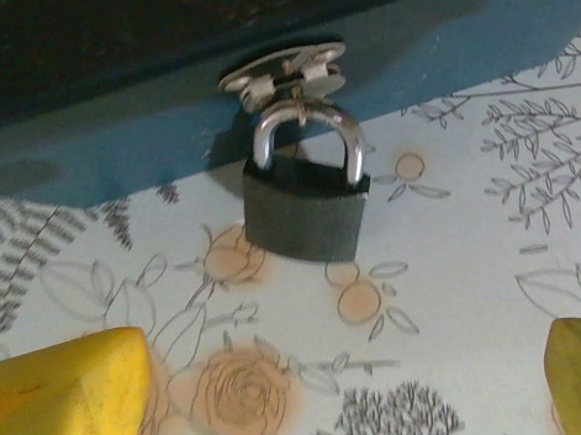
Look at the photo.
Is the shortest distance from the padlock to the gripper's pointing ray at most 0.03 m? Reply YES or NO.
YES
If we drive the gripper forward 0.02 m, do the fingertips stop short of the point where they'd be even with the padlock? Reply YES or NO.
YES
